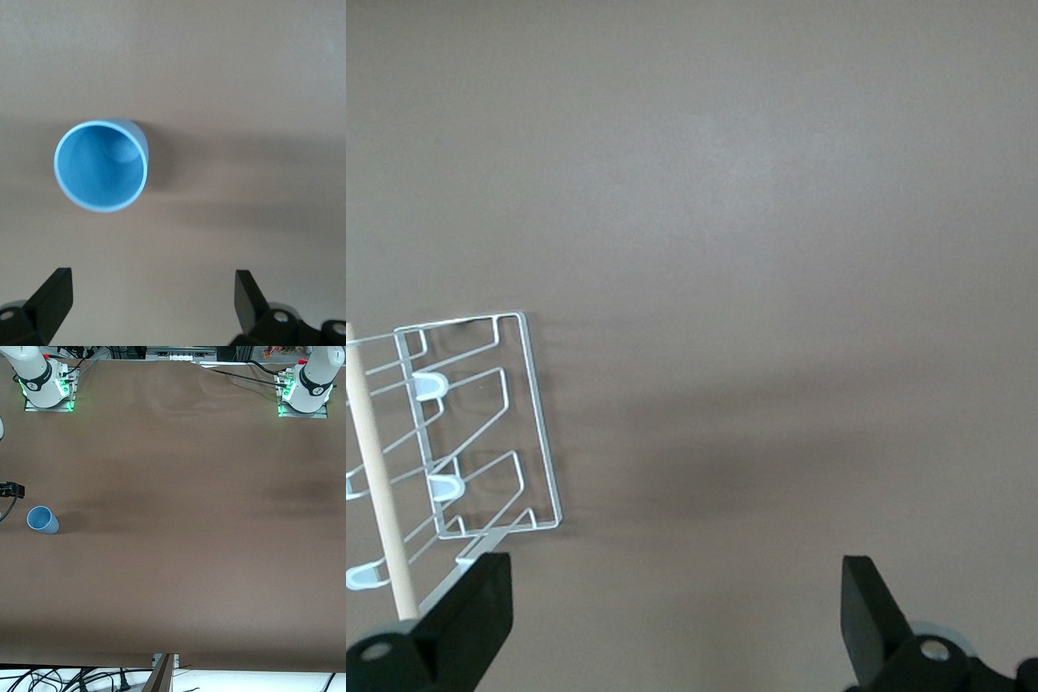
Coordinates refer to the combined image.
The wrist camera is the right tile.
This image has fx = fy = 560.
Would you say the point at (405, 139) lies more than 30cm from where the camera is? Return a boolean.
true

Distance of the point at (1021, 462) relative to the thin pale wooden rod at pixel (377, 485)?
57.4cm

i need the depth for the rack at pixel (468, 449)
58.9cm

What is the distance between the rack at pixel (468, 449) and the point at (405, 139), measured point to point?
31.1cm

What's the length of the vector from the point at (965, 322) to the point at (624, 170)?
35.4cm

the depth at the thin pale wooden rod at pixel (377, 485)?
42.0cm

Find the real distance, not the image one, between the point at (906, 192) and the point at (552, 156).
33.3cm

